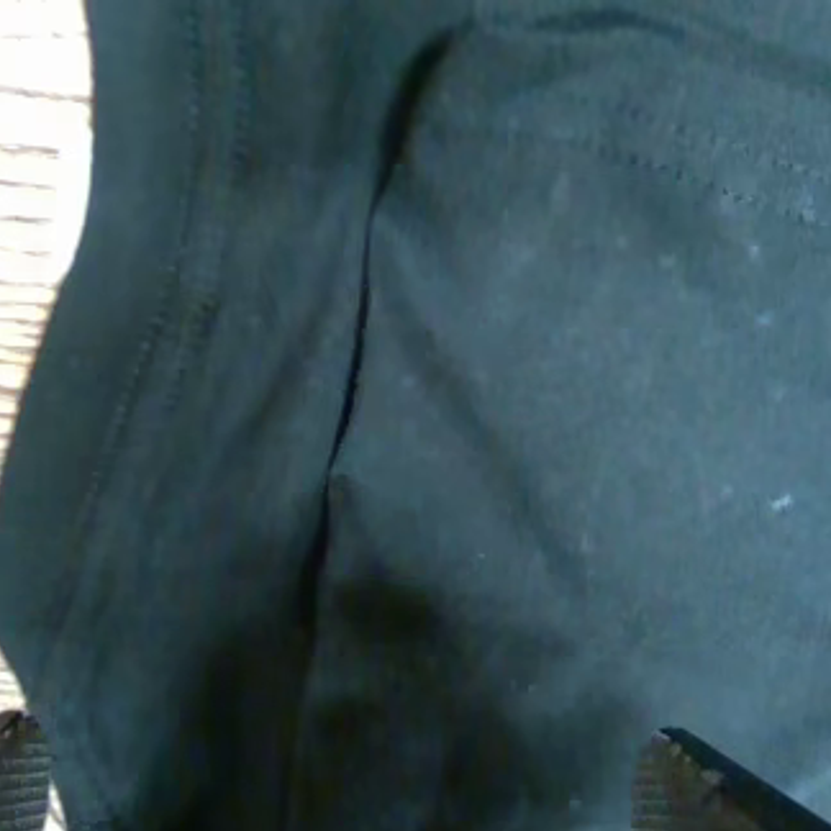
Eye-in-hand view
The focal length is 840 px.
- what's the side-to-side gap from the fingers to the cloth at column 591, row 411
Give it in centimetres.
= right: 4.7
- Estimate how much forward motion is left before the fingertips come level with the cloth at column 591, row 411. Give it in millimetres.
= 77
